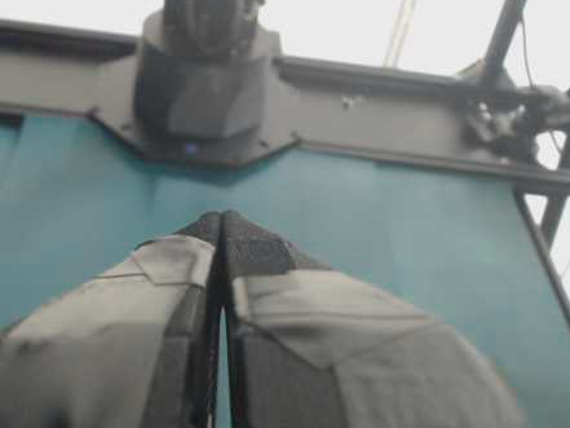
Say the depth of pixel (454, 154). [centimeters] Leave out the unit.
81.6
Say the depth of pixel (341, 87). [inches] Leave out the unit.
35.3
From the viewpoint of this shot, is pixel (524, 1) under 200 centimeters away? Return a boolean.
True
